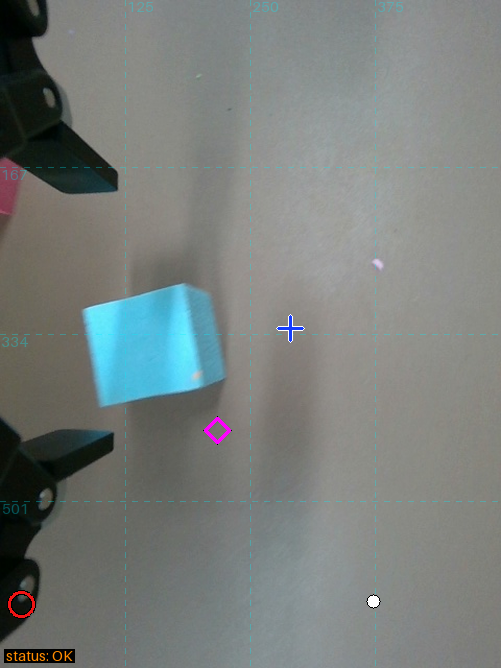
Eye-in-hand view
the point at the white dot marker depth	264 mm.
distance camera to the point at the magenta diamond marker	281 mm.
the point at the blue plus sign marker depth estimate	272 mm.
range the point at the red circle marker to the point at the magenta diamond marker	191 mm.
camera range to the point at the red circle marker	93 mm.
